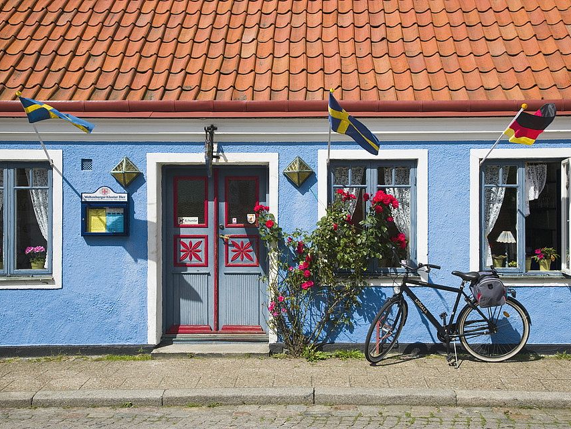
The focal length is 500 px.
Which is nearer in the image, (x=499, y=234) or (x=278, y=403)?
(x=278, y=403)

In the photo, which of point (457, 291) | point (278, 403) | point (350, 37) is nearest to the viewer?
point (278, 403)

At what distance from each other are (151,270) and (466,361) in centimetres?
384

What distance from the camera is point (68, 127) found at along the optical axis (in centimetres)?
605

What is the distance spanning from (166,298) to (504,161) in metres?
4.51

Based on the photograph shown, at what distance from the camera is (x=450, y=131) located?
5870 mm

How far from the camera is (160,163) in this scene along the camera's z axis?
20.1 feet

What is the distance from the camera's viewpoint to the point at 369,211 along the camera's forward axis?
5969 millimetres

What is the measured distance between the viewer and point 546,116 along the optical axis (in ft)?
17.1

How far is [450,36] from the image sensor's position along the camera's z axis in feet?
22.2

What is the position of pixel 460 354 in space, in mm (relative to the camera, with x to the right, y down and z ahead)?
(2075, 1657, 5860)

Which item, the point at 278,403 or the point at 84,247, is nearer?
the point at 278,403

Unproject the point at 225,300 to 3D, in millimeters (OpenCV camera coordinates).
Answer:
(-763, 1091, 6338)

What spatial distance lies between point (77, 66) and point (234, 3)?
262cm

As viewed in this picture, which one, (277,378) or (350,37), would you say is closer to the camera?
(277,378)

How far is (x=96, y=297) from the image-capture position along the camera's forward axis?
609cm

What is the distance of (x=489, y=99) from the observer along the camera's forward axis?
5.89 m

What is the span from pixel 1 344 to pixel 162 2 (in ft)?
17.5

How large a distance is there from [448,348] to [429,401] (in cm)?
105

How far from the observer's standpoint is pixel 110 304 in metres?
6.09

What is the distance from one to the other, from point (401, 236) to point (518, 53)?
2.99 m

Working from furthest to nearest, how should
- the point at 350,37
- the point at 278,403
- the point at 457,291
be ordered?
the point at 350,37
the point at 457,291
the point at 278,403

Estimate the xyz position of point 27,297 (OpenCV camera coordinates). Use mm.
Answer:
(-3108, 995, 6072)
